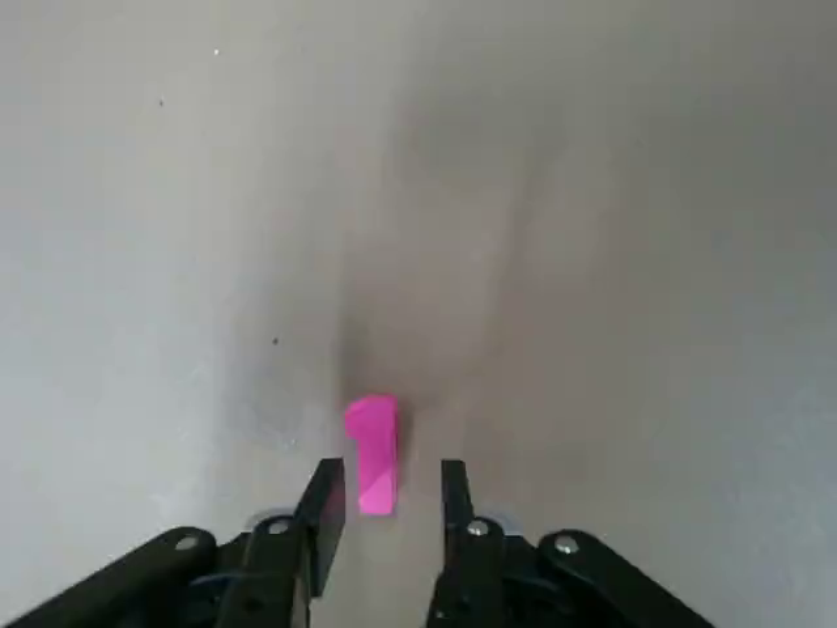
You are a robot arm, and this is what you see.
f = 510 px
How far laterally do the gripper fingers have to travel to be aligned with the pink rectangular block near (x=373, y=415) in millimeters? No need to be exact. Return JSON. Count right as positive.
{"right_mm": -8}
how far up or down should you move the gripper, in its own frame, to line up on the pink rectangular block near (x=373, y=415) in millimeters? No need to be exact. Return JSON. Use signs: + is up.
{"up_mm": 18}
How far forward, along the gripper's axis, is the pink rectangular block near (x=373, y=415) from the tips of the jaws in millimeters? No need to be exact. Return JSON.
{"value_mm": 14}
